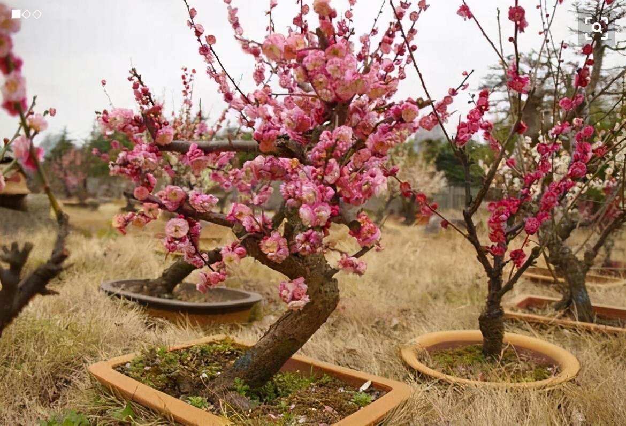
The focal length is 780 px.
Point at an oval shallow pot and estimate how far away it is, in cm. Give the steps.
Position in the image: (475, 339)
Endpoints: (402, 348), (579, 365)
Apparent size = √((579 − 402)² + (365 − 348)²) = 178 px
Actual size ≈ 47.8 cm
Distance from the camera = focal length × actual size / apparent size = 780 × 47.8 / 178 = 209.5 cm
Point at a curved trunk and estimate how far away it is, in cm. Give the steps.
Position in the image: (283, 333)
Endpoints: (214, 400), (334, 271)
Apparent size = √((334 − 214)² + (400 − 271)²) = 176 px
Actual size ≈ 37.4 cm
Distance from the camera = focal length × actual size / apparent size = 780 × 37.4 / 176 = 165.8 cm
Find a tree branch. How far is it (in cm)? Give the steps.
Position in the image: (519, 272)
Endpoints: (497, 297), (540, 246)
Apparent size = √((540 − 497)² + (297 − 246)²) = 67 px
Actual size ≈ 17.0 cm
Distance from the camera = focal length × actual size / apparent size = 780 × 17.0 / 67 = 197.9 cm
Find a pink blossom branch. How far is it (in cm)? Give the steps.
Position in the image: (223, 147)
Endpoints: (159, 147), (294, 153)
Apparent size = √((294 − 159)² + (153 − 147)²) = 135 px
Actual size ≈ 26.5 cm
Distance from the camera = focal length × actual size / apparent size = 780 × 26.5 / 135 = 153.1 cm
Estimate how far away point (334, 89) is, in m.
1.462
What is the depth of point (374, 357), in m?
2.117
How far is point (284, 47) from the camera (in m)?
1.418
